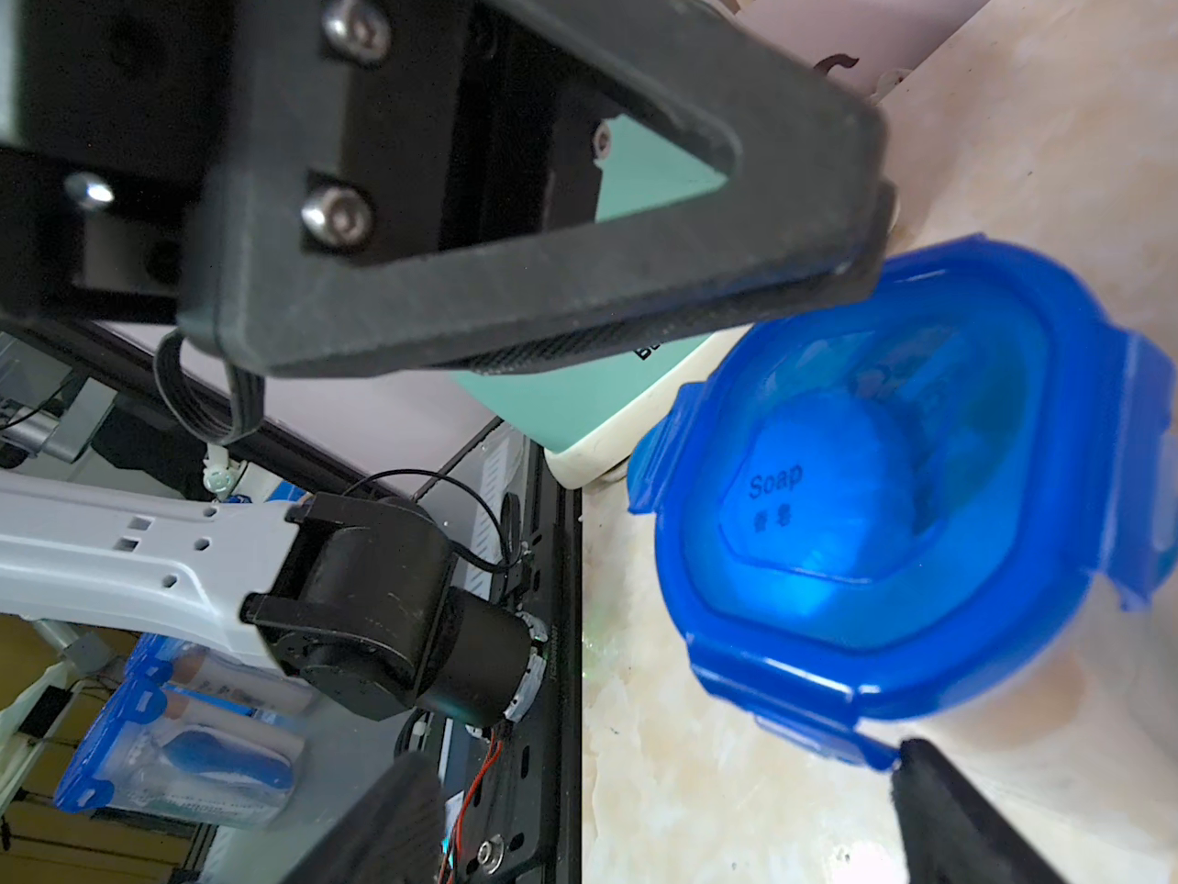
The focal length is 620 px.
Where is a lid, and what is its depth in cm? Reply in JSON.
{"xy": [917, 457], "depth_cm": 10.2}
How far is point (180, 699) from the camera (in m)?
0.50
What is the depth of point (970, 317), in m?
0.11
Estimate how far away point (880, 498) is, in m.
0.10
